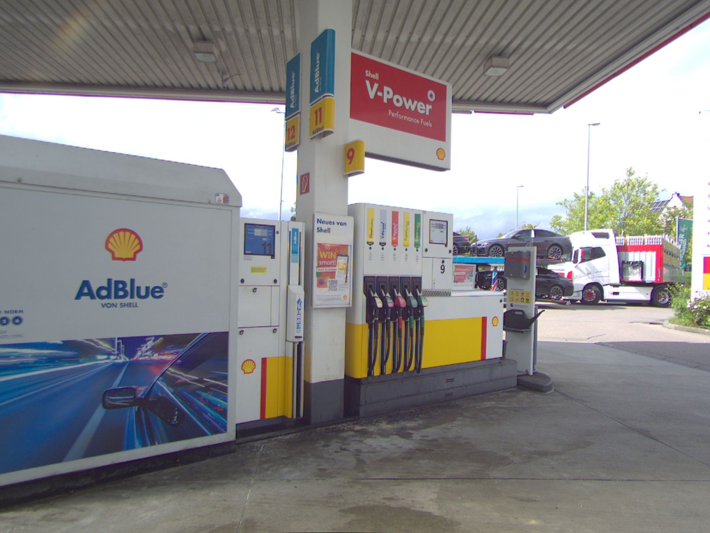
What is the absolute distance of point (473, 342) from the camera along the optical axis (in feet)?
18.0

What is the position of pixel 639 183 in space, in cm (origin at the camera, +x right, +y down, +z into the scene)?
(3747, -1050, 5972)

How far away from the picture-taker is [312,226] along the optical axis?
415cm

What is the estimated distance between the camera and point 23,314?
8.97ft

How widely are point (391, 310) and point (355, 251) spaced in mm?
751

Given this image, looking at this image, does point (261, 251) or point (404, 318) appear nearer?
point (261, 251)

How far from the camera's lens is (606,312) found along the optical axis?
18757mm

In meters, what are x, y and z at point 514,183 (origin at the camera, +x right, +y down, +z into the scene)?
(20.11, -10.08, 56.54)

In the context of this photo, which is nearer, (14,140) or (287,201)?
(14,140)

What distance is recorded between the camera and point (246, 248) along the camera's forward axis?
380 cm

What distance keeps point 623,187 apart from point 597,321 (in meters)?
51.5

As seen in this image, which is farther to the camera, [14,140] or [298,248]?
[298,248]

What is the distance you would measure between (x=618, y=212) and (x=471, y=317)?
6524 centimetres

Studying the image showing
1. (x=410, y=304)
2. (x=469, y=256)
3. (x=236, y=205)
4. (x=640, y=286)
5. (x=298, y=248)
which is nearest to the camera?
(x=236, y=205)

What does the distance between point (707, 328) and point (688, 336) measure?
7.08 feet

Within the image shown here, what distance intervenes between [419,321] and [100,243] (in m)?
3.24

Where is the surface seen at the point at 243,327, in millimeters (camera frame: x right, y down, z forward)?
(-967, 501, 3726)

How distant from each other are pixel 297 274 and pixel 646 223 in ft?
211

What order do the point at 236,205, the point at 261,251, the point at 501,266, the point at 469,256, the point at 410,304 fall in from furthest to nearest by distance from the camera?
the point at 469,256 → the point at 501,266 → the point at 410,304 → the point at 261,251 → the point at 236,205

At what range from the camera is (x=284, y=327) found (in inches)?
154

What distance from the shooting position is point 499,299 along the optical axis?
5852mm

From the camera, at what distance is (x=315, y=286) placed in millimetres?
4166

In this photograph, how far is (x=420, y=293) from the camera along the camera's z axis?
16.1 feet
